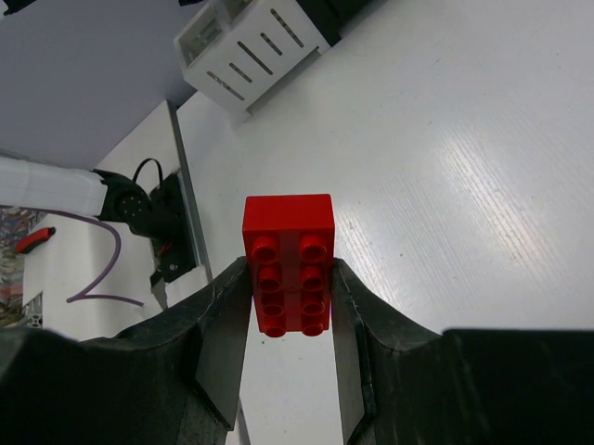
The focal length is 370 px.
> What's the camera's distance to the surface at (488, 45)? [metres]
0.42 metres
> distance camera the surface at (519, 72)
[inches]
16 inches
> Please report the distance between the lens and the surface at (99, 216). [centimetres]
52 centimetres
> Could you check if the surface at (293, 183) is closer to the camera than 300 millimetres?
no
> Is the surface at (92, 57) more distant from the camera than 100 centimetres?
no
